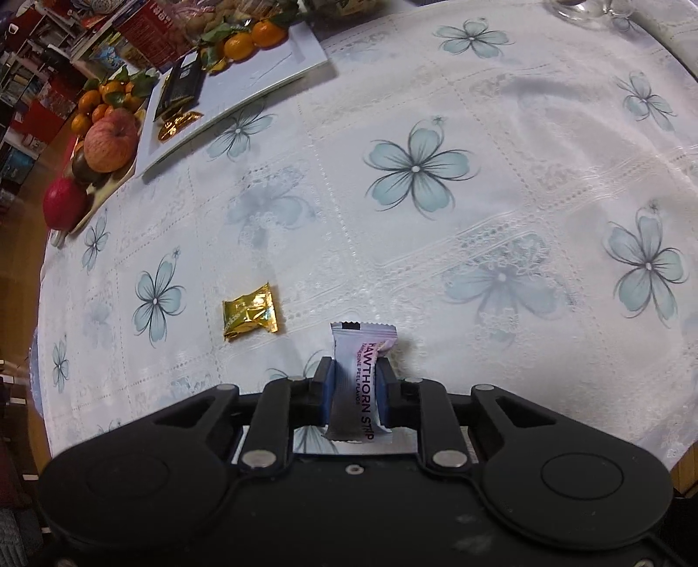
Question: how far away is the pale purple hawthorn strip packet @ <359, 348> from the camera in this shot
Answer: Estimated at 14.1 cm.

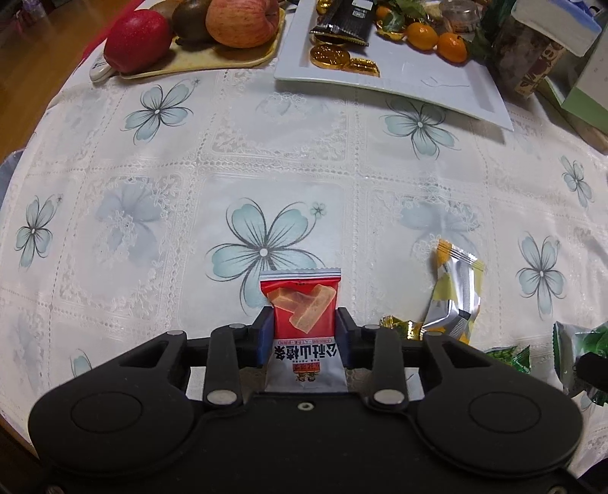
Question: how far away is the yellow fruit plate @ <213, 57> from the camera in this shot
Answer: Estimated at 24.6 cm.

